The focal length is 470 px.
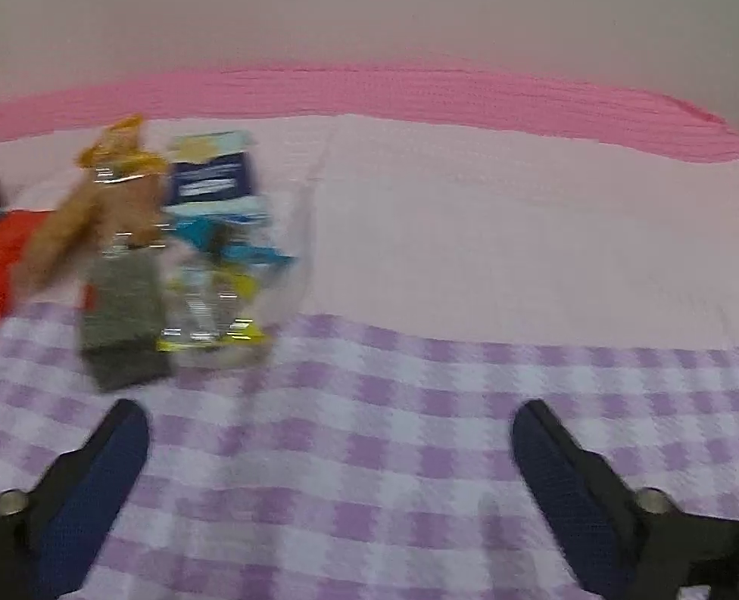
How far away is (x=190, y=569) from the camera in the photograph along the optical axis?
0.406 feet

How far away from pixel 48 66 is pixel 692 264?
2.408 ft

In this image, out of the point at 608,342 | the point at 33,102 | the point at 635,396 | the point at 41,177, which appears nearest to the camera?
the point at 635,396

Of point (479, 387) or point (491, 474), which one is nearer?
point (491, 474)

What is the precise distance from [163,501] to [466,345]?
0.447ft

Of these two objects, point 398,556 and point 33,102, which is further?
point 33,102

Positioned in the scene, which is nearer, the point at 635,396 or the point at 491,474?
the point at 491,474

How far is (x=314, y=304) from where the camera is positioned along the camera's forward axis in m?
0.208

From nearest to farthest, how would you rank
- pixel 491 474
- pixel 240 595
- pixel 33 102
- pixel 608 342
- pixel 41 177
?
pixel 240 595, pixel 491 474, pixel 608 342, pixel 41 177, pixel 33 102

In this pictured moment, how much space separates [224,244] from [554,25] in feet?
1.530

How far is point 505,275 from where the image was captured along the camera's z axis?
0.233m

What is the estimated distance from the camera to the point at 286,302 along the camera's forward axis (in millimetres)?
214

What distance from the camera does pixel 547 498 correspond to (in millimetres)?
88

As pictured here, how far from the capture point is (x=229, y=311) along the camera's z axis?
0.191 m

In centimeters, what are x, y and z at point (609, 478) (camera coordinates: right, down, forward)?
(4.5, 3.3, 7.4)

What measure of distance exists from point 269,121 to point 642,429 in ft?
1.171

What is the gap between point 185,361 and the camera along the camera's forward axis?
0.186m

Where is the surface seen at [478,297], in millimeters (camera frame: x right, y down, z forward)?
(52, -1, 221)

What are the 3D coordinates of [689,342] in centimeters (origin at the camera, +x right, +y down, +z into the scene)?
(16.5, 2.4, 19.9)

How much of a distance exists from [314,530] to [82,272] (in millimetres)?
191

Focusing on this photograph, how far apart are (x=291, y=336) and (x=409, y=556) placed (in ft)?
0.325

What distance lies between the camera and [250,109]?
398 mm

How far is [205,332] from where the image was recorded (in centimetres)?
18.1
